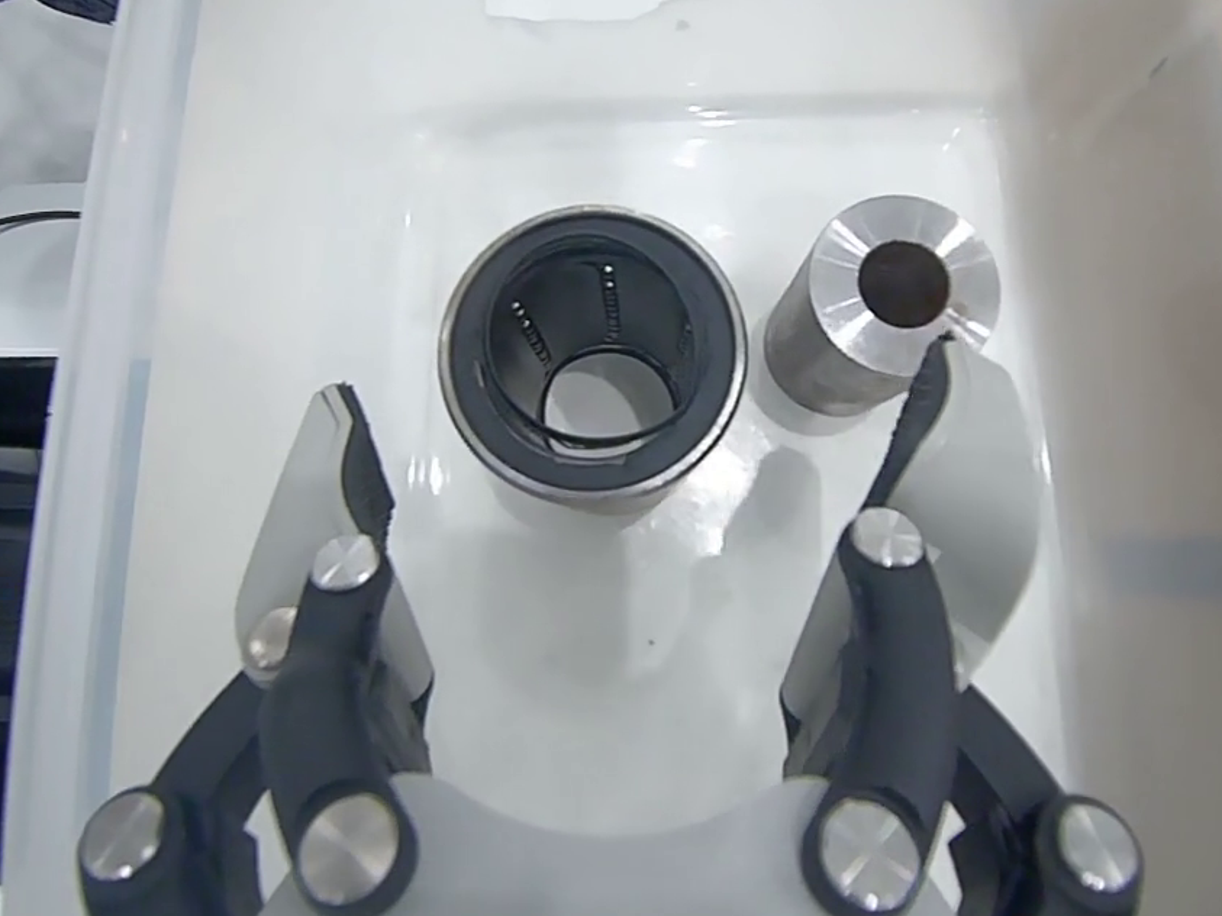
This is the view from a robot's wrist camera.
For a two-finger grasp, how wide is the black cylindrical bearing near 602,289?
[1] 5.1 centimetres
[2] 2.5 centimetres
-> 1
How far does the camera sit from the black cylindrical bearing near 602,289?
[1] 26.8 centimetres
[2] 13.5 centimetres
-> 2
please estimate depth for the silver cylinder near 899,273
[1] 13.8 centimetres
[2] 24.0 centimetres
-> 1
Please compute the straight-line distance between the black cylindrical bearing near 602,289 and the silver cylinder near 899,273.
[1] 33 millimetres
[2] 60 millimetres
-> 2
